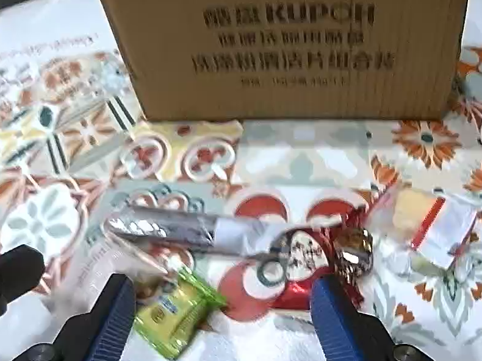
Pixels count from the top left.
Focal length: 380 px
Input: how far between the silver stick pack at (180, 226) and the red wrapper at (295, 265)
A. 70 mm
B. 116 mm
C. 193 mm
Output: A. 70 mm
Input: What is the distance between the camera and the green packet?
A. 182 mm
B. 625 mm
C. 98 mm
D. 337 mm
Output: A. 182 mm
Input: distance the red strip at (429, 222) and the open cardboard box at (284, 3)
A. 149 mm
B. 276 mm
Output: A. 149 mm
